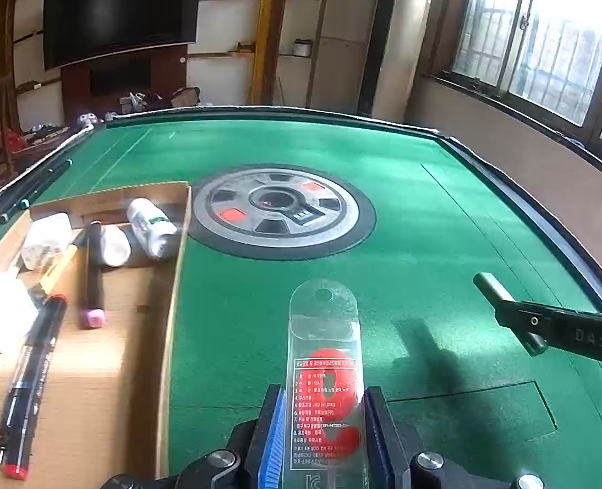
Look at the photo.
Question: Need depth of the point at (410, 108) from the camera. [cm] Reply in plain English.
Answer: In camera coordinates, the point at (410, 108) has a depth of 209.9 cm.

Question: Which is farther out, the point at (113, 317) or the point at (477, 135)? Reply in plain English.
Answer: Comparing the point at (477, 135) and the point at (113, 317), the more distant object is the point at (477, 135).

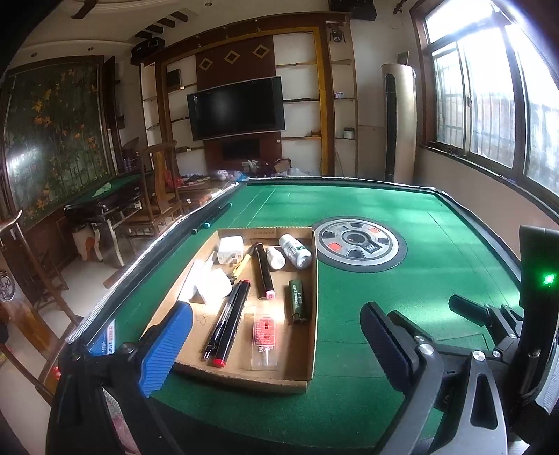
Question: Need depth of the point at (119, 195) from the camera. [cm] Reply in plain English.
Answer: In camera coordinates, the point at (119, 195) has a depth of 139.9 cm.

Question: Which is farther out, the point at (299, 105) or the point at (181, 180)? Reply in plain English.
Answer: Comparing the point at (181, 180) and the point at (299, 105), the more distant object is the point at (181, 180).

